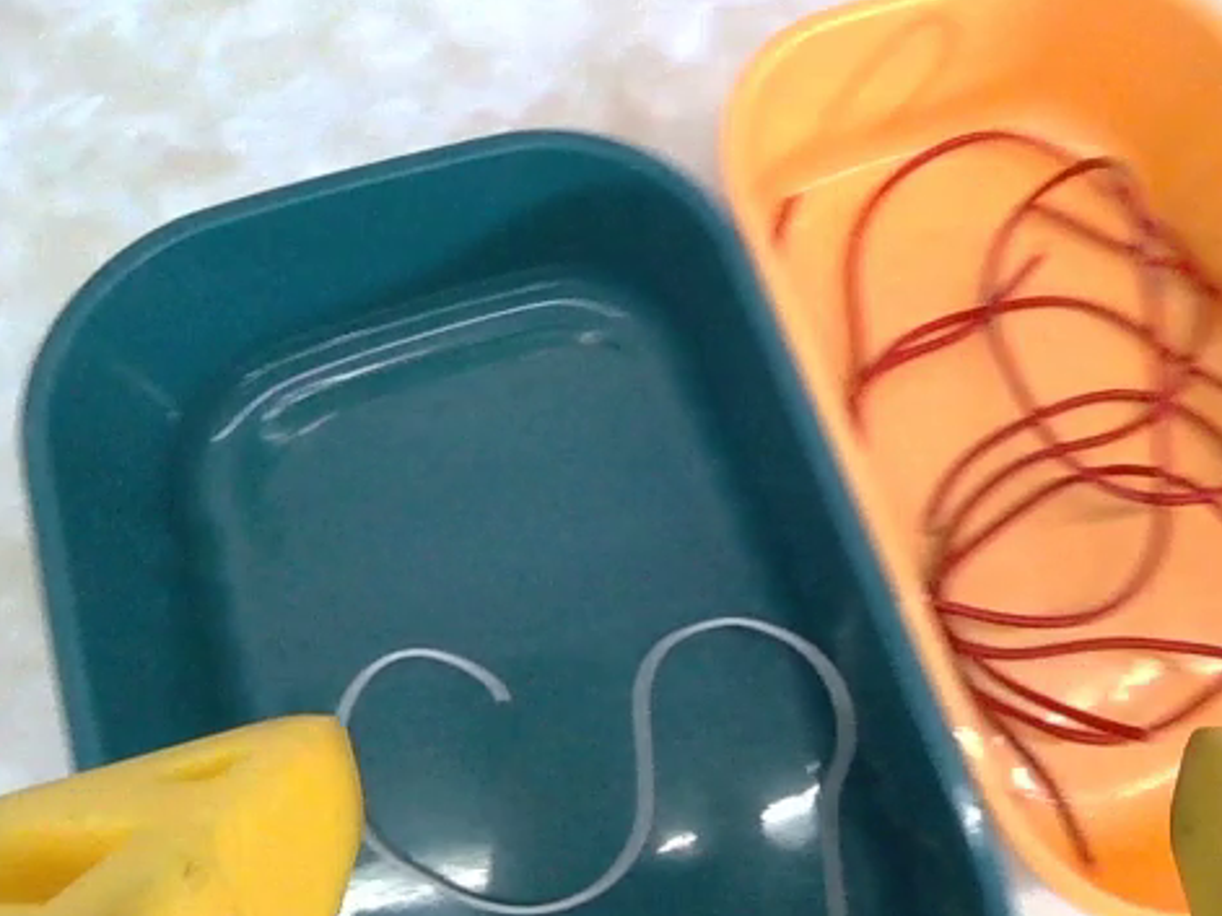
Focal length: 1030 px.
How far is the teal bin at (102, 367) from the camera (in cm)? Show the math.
Actual span ~ 16.6 cm
Edge pixels: (63, 702), (872, 555)
Span in the image = sqrt((872 - 63)**2 + (702 - 555)**2) = 822 px
Depth = focal length * actual span / span in the image = 1030 * 16.6 / 822 = 20.8 cm
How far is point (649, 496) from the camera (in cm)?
28.9
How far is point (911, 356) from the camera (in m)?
0.309
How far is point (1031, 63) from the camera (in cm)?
32.3
